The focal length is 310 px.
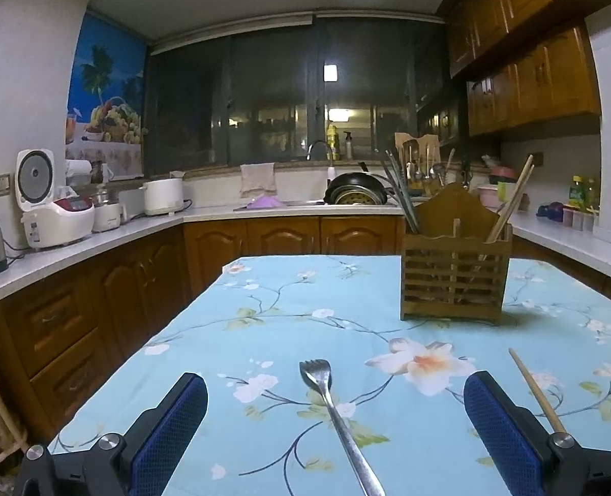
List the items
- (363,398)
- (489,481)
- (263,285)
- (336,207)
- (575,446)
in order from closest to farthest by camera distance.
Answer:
(575,446), (489,481), (363,398), (263,285), (336,207)

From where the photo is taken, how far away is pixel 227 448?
203 mm

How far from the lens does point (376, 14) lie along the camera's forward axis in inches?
70.02

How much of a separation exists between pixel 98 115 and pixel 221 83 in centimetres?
88.4

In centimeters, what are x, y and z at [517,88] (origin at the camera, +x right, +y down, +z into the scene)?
(110.3, -91.1, 127.9)

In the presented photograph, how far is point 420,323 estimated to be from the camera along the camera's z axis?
0.384m

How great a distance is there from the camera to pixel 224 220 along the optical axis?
1.575 m

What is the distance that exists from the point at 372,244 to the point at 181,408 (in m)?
1.475

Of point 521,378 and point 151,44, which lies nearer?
point 521,378

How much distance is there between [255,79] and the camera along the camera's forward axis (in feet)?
6.514

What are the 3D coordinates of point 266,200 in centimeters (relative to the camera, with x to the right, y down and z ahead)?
(-23.6, -28.9, 190.8)

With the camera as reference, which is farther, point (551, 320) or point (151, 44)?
point (151, 44)

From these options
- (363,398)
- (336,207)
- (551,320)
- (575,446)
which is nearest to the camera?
(575,446)

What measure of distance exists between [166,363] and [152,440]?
310 millimetres

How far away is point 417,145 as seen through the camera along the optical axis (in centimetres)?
180.3

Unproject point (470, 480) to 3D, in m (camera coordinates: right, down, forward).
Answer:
(0.108, 0.151, 0.147)

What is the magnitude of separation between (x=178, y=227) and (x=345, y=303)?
1.360 m

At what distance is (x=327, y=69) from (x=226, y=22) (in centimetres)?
82.6

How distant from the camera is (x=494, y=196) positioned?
1.520 meters

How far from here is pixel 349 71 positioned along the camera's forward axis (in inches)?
76.54

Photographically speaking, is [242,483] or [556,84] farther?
[556,84]

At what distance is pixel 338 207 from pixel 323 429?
136.3 centimetres

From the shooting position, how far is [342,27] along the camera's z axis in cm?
186.8
